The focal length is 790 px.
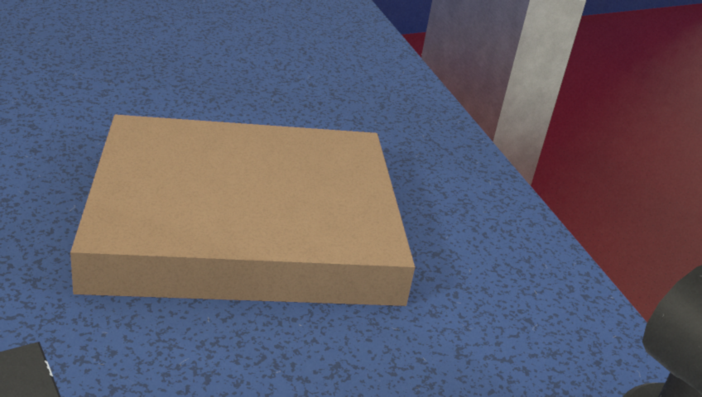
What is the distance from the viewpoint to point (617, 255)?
7.246 feet

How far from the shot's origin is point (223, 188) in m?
0.631

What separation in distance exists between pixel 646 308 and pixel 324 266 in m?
1.659

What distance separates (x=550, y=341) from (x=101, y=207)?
0.348 m

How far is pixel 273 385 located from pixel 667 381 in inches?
9.51

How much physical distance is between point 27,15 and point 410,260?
0.652 m

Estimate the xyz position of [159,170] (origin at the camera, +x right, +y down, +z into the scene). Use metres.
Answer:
(-0.155, -0.022, 0.641)

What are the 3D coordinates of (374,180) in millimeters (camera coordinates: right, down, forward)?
(20, -15, 674)

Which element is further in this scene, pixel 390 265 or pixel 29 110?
pixel 29 110

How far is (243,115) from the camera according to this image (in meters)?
0.827

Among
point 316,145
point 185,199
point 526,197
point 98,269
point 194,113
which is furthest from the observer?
point 194,113

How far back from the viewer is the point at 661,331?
0.443 meters

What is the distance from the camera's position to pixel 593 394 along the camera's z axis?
54.4cm

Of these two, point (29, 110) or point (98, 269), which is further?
point (29, 110)

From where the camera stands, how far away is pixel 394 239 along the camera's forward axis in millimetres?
603

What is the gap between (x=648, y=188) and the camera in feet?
8.433

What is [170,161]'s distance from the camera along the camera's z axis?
2.150ft
